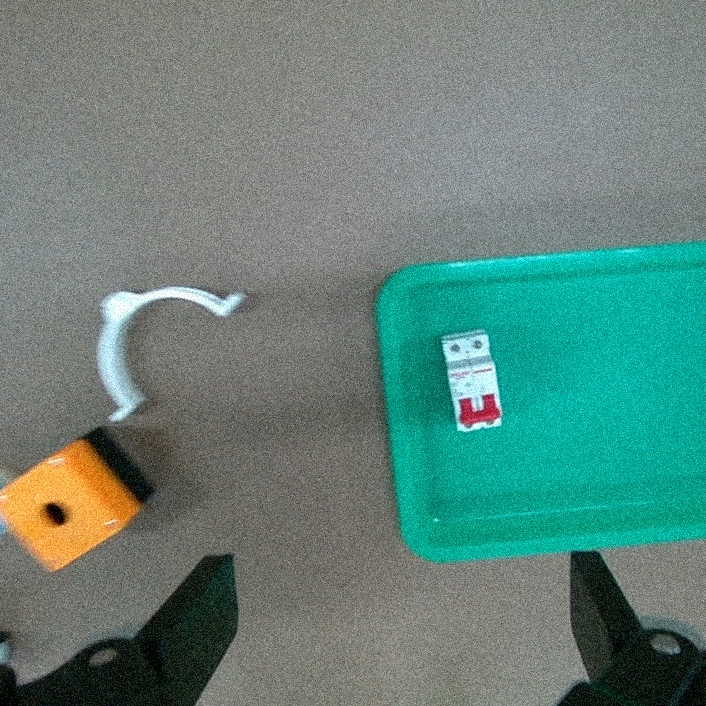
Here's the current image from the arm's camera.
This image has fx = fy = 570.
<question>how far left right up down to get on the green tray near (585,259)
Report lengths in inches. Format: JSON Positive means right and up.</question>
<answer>{"right_in": 5.1, "up_in": 4.0}</answer>
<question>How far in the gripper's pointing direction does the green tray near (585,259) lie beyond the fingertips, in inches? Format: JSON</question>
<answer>{"value_in": 11.8}</answer>
